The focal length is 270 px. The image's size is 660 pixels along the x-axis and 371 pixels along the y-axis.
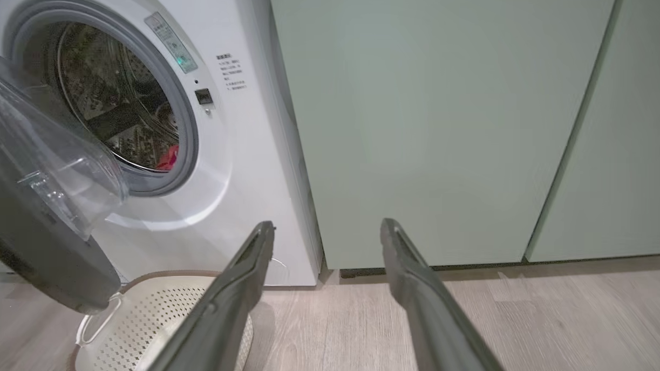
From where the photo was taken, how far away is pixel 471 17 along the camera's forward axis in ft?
1.055

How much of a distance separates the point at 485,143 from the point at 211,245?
0.569m

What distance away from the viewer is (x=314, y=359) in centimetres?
52.1

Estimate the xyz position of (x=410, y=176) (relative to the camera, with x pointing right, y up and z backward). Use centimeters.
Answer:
(13.7, 1.5, -45.2)

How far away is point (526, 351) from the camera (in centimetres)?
48.6

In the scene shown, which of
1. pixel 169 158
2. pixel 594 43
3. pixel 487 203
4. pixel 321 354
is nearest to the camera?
pixel 594 43

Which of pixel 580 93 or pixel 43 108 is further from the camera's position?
pixel 43 108

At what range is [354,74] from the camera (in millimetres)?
365

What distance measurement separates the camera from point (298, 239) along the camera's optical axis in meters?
0.547

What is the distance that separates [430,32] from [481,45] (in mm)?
69

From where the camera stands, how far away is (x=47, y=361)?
1.961 ft

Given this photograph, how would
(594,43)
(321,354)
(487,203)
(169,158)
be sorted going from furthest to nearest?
(169,158) > (321,354) > (487,203) > (594,43)

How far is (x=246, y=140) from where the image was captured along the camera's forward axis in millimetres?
422

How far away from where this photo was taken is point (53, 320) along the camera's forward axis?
0.707m

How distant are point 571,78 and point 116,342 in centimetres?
92.0

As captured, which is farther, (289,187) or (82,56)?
(82,56)

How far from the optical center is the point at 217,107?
40.9 cm

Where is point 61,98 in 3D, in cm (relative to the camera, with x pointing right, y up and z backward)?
(-52.7, 17.1, -48.1)

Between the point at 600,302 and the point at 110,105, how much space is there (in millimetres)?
1238

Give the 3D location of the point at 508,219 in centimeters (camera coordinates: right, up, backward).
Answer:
(33.4, -6.3, -49.3)

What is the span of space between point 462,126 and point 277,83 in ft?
0.936

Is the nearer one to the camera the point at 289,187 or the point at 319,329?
the point at 289,187

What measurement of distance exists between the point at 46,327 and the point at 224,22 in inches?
38.56
